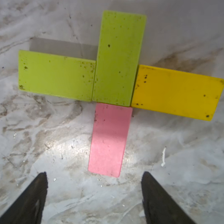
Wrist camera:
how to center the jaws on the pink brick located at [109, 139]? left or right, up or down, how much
11 millimeters right and 10 millimeters up
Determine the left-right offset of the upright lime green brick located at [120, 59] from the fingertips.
17 millimeters right
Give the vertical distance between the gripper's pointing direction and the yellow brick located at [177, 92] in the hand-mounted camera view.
47 millimeters up
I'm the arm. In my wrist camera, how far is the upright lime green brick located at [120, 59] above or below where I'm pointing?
67 millimeters up
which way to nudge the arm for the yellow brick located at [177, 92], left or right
right
